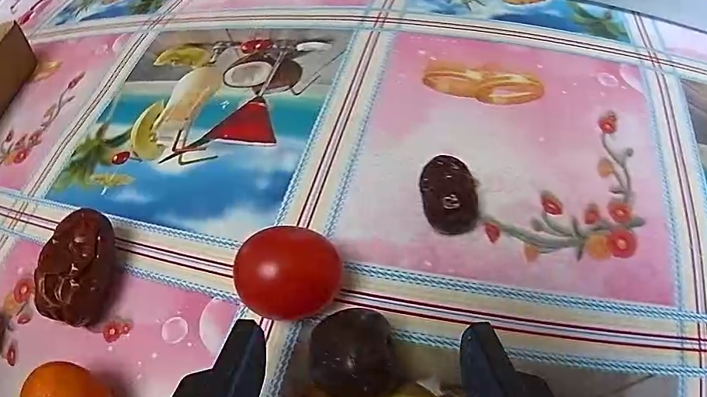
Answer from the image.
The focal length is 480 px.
In standard image coordinates, where y grows downward, which of the tomato near (285,270) or the dark round fruit near (355,355) has the smaller y value? Format: JSON -> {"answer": "the tomato"}
If your eyes travel up the frame, which of the tomato near (285,270) or the dark round fruit near (355,355) is the final one they meet? Format: JSON -> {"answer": "the tomato"}
